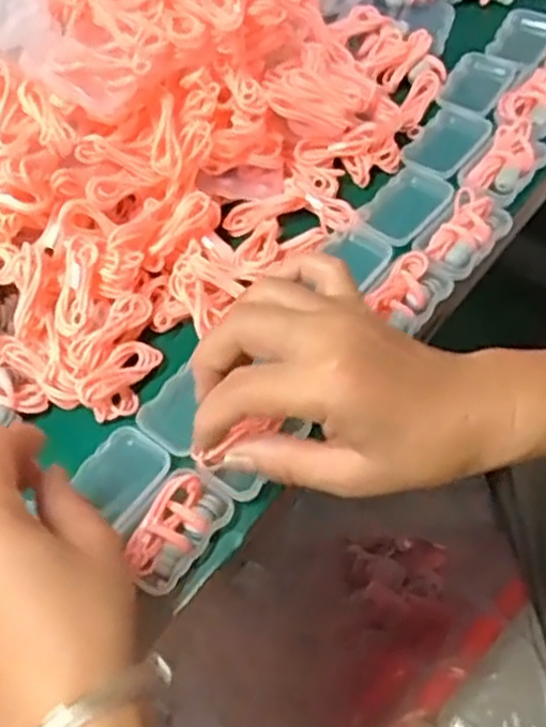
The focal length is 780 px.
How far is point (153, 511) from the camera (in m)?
0.359
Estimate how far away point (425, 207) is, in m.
0.440
